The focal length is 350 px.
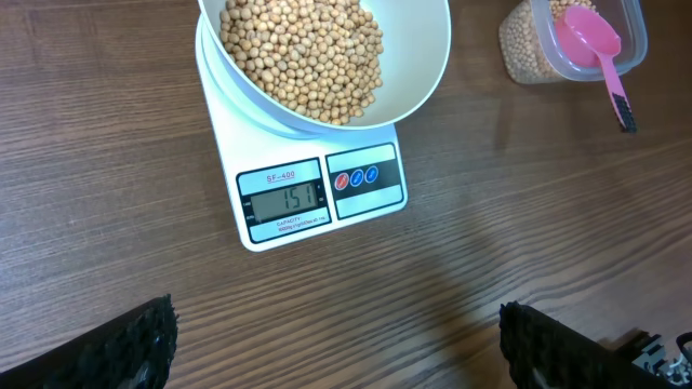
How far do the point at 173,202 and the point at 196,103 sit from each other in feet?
0.262

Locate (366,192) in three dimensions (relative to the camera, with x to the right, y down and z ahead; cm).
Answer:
(1.6, -0.2, 30.5)

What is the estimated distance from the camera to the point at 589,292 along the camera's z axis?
42.7 cm

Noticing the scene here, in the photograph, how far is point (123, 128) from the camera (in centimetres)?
25.5

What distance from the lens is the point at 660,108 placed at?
0.522 meters

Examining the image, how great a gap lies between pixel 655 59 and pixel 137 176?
0.709 meters

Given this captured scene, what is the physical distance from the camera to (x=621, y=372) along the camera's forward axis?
0.199 feet

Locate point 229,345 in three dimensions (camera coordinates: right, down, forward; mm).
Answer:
(-90, 115, 268)

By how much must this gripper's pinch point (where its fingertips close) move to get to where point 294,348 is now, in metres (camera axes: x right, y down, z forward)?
(-0.042, 0.092, 0.191)

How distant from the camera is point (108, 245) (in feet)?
0.801

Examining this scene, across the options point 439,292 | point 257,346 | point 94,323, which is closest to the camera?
point 94,323

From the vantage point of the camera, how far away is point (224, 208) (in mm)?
276

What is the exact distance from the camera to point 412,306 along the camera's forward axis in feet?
1.086

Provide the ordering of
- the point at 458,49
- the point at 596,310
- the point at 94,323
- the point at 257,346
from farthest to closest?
1. the point at 596,310
2. the point at 458,49
3. the point at 257,346
4. the point at 94,323

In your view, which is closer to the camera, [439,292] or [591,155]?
[439,292]

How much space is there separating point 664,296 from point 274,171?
1.846 feet

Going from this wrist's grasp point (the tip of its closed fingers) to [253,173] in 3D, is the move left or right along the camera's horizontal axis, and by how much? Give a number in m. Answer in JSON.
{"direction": "left", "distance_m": 0.070}

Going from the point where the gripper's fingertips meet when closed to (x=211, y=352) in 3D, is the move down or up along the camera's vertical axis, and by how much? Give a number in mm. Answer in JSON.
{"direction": "down", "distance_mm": 85}

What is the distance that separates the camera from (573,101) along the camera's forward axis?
1.473 feet

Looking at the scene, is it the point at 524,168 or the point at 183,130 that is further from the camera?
the point at 524,168

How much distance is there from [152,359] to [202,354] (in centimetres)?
20.1

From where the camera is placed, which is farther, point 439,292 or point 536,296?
point 536,296

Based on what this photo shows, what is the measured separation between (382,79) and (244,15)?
114 millimetres

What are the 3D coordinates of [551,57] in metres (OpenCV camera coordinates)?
(0.200, -0.135, 0.341)

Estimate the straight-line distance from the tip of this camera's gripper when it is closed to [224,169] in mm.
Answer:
195

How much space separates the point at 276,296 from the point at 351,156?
13.2 cm

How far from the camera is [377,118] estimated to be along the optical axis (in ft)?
0.810
